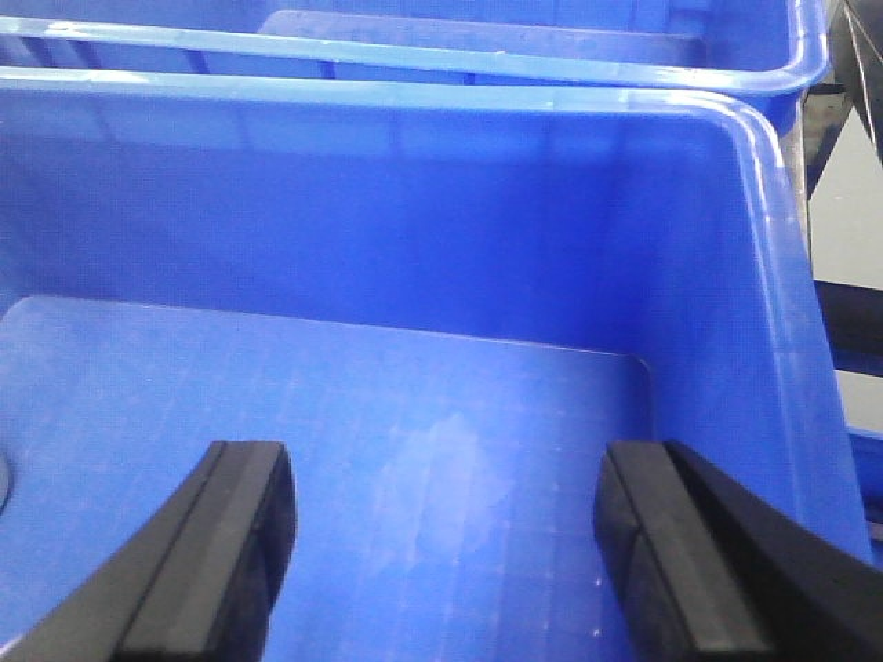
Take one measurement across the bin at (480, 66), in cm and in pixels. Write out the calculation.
Physical span ≈ 35.8 cm
Edges: (64, 66), (825, 66)
Apparent span = 825 - 64 = 761 px
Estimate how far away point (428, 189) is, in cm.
31.2
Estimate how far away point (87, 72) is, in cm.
30.9
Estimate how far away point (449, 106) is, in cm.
27.8
